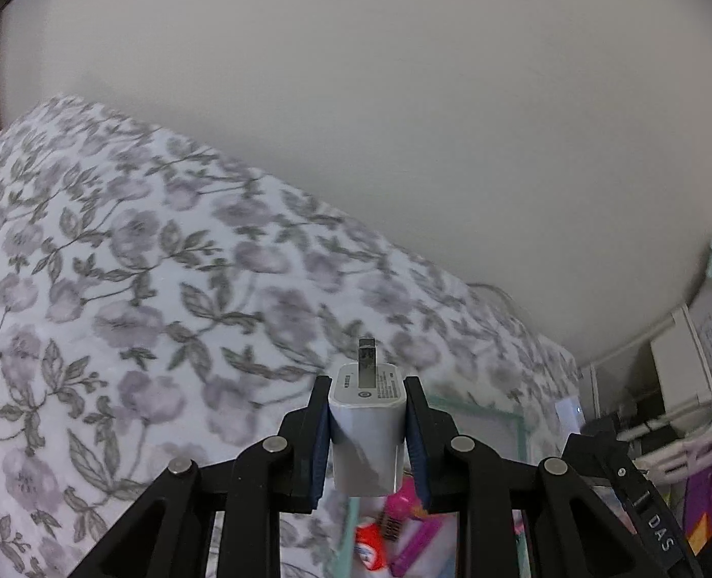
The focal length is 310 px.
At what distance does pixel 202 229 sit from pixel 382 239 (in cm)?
25.0

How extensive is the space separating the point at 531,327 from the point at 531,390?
0.165 metres

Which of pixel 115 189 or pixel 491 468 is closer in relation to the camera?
pixel 491 468

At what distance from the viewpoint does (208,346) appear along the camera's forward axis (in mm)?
270

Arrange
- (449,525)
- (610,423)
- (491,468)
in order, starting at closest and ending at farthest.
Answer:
(491,468)
(449,525)
(610,423)

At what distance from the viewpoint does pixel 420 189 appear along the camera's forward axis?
427 mm

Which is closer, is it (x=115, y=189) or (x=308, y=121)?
(x=115, y=189)

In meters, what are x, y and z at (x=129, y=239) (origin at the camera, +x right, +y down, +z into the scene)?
(-0.256, -0.059, 0.285)

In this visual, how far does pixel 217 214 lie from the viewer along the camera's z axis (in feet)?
1.167

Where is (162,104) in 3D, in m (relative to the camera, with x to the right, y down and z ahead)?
(-0.332, -0.321, 0.393)

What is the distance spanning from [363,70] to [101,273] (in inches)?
15.13

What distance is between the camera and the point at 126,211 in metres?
0.299

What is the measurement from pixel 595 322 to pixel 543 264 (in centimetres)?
21.2

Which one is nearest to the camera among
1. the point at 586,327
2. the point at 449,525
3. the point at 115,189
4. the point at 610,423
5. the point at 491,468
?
the point at 491,468

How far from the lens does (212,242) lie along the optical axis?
0.332m

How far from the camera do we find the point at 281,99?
373 mm

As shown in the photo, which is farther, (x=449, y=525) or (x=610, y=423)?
(x=610, y=423)

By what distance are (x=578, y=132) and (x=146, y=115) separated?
2.254 feet

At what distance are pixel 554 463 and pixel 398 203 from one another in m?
0.427

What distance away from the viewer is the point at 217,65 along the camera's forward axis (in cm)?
34.4

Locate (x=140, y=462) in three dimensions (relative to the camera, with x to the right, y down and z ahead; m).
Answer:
(-0.182, 0.141, 0.185)

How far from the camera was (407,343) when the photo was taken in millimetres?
373

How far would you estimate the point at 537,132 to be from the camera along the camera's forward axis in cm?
32.2
